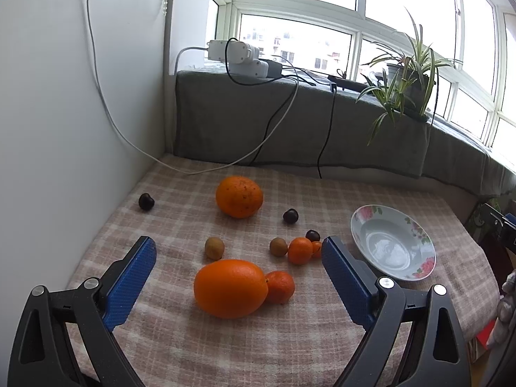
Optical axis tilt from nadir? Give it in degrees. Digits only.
55
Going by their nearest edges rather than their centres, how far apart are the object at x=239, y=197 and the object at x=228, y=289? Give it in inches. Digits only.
4.8
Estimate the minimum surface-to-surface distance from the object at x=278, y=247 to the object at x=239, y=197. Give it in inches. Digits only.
2.2
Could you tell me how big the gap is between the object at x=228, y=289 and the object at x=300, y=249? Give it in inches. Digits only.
3.0
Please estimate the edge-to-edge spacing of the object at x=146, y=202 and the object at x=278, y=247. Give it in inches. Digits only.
7.7
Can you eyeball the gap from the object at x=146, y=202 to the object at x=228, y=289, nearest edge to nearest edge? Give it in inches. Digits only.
6.9
